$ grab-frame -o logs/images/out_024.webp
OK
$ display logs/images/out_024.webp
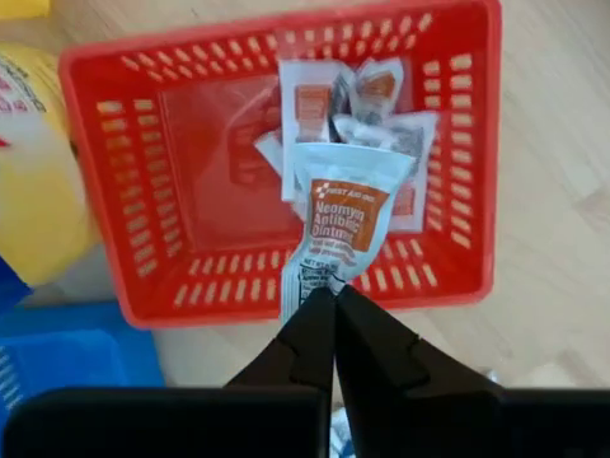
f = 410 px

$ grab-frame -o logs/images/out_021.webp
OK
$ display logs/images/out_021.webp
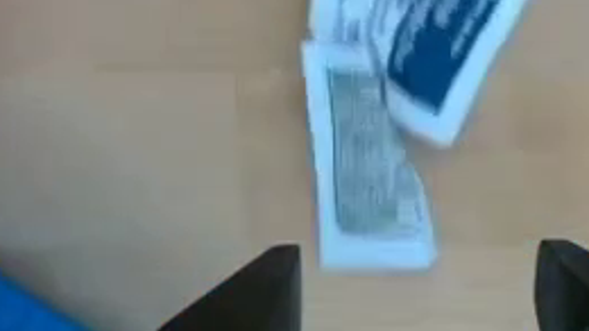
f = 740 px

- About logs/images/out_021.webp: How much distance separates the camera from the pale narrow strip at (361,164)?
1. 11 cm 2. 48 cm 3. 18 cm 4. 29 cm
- 3
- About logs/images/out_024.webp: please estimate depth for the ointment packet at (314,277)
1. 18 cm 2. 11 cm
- 2
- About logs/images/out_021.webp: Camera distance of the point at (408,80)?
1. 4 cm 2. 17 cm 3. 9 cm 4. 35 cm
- 2
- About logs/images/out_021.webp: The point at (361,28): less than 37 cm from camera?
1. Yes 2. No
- 1
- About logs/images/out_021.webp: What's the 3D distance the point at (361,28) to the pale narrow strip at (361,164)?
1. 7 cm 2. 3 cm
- 2
